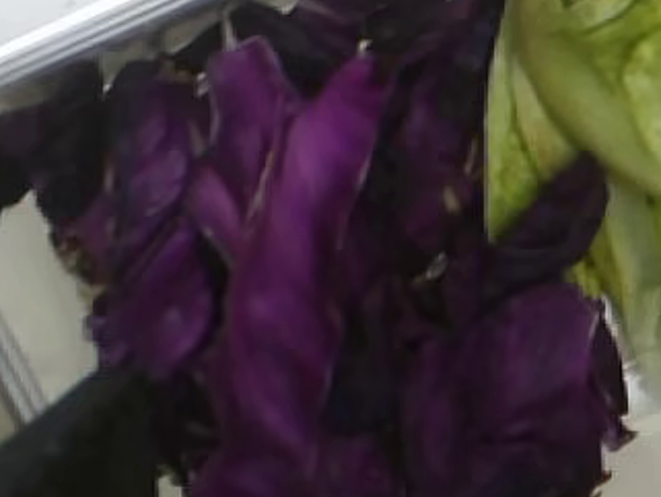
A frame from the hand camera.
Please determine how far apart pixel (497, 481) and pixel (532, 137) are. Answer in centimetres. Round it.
7 cm.
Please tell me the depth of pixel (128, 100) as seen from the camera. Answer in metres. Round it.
0.19 m.
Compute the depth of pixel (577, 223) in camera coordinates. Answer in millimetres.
203 mm.
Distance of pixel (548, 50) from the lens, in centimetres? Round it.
19 cm.
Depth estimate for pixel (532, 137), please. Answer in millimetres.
202 mm.
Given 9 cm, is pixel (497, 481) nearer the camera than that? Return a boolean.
False
